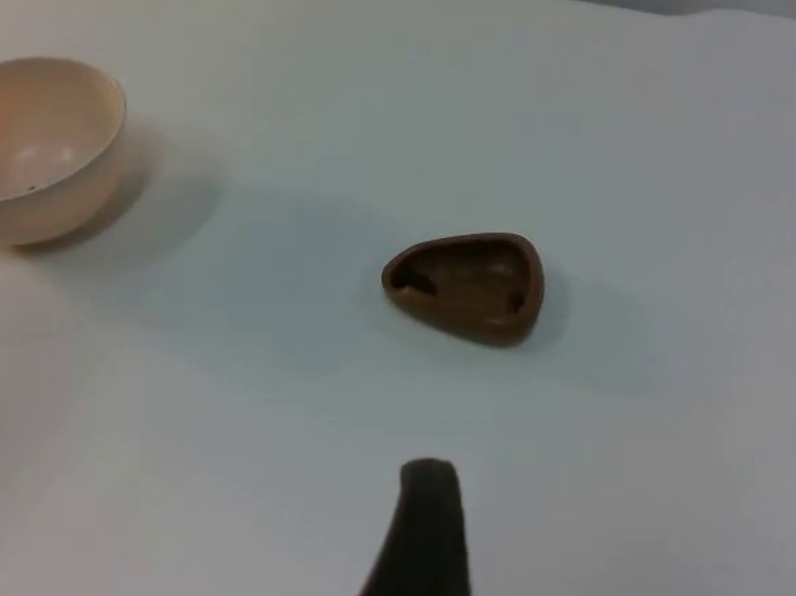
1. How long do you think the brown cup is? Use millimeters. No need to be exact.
~92 millimetres
